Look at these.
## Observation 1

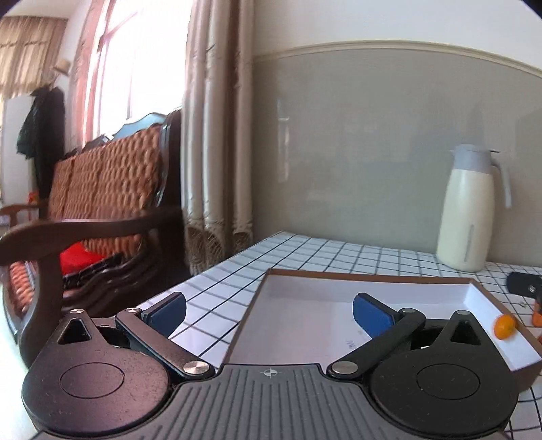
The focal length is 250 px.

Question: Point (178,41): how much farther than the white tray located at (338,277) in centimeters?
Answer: 56.2

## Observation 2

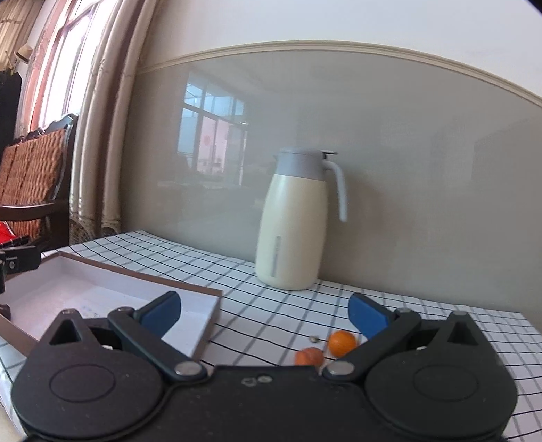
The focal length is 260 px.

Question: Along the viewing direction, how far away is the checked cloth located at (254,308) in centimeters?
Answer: 41.1

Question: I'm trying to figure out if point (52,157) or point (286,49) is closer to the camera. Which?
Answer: point (286,49)

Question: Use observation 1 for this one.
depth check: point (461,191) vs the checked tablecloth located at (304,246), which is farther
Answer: checked tablecloth located at (304,246)

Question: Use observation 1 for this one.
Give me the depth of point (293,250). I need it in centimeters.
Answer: 57.4

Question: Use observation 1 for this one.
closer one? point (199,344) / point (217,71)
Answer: point (199,344)

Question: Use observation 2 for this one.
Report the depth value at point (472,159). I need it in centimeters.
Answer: 44.0

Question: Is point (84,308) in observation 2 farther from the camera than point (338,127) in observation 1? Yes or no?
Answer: No.

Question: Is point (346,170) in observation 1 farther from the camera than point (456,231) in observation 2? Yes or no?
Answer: Yes.

